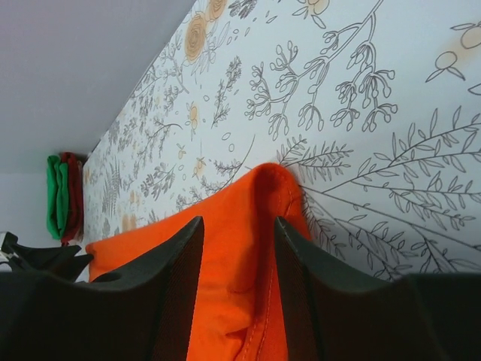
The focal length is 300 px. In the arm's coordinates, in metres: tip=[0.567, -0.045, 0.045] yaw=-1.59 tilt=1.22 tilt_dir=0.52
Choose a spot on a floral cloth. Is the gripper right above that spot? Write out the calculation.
Floral cloth: pixel (353, 93)
Spot straight below the gripper: (258, 221)
Offset right in the image ≈ 0.049 m
Offset up in the image ≈ 0.057 m
Image right, in the arm's axes = (cos(yaw), sin(yaw)) = (cos(-1.59), sin(-1.59)) = (-0.019, -1.000)
Image up, in the arm's axes = (-sin(yaw), cos(yaw)) = (1.000, -0.019)
Move = offset right · image right + offset up · image up = 0.049 · (-0.019, -1.000) + 0.057 · (1.000, -0.019) = (0.056, -0.050) m
Goal = tip + move = (0.567, -0.045) + (0.056, -0.050) = (0.623, -0.095) m
Length of the move = √(0.056² + (-0.050)²) = 0.075 m
Lined up (within 0.02 m)? 0.075 ≥ 0.02, so no
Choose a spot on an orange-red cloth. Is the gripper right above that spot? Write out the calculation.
Orange-red cloth: pixel (237, 323)
Spot straight below the gripper: (258, 221)
Offset right in the image ≈ -0.022 m
Offset up in the image ≈ -0.060 m
Image right, in the arm's axes = (cos(yaw), sin(yaw)) = (cos(-1.59), sin(-1.59)) = (-0.019, -1.000)
Image up, in the arm's axes = (-sin(yaw), cos(yaw)) = (1.000, -0.019)
Move = offset right · image right + offset up · image up = -0.022 · (-0.019, -1.000) + (-0.060) · (1.000, -0.019) = (-0.060, 0.023) m
Goal = tip + move = (0.567, -0.045) + (-0.060, 0.023) = (0.507, -0.022) m
Length of the move = √((-0.060)² + 0.023²) = 0.064 m
Lined up (within 0.02 m)? 0.064 ≥ 0.02, so no
